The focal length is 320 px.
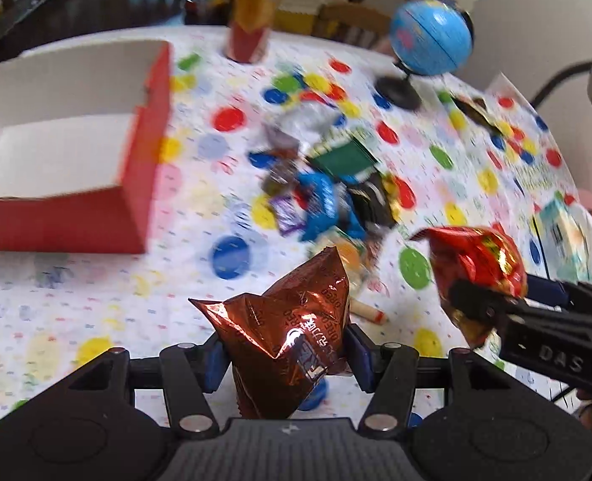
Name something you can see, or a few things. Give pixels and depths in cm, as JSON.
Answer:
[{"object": "table", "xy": [81, 294], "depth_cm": 23.3}, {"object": "copper-brown foil snack bag", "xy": [288, 332], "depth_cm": 12.4}]

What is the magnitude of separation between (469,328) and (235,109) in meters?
0.368

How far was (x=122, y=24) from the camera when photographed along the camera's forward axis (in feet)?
5.645

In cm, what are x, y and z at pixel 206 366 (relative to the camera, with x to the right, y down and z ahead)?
(-3.0, 4.2, 9.6)

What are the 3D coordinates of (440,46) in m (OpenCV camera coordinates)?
(0.214, -0.290, 0.368)

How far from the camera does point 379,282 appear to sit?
317 millimetres

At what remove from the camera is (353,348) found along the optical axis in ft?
0.393

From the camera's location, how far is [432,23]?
35.1 centimetres

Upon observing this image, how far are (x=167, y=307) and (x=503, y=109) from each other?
794 millimetres

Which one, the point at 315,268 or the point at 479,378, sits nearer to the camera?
the point at 479,378

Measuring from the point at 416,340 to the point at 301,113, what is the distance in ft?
0.966

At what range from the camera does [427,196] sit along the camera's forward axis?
0.399 metres

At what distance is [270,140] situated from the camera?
35.0cm

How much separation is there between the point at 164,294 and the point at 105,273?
2.44 inches

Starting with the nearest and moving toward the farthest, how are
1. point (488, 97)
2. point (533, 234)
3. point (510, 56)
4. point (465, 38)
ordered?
1. point (465, 38)
2. point (533, 234)
3. point (488, 97)
4. point (510, 56)

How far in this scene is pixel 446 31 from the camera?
0.351 meters

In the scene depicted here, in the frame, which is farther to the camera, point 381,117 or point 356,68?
point 356,68

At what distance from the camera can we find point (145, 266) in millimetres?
262
